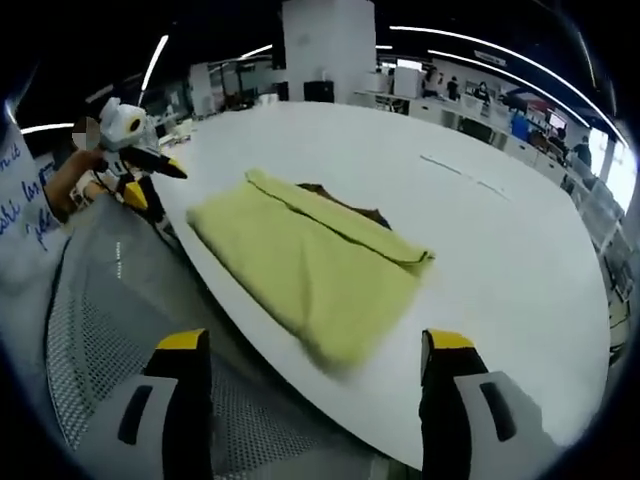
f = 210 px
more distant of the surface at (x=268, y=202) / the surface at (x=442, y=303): the surface at (x=268, y=202)
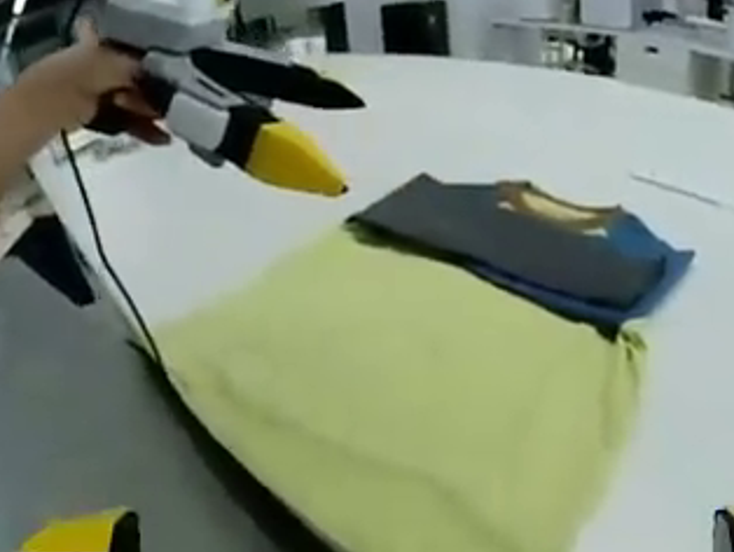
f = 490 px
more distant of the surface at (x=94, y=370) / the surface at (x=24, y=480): the surface at (x=94, y=370)
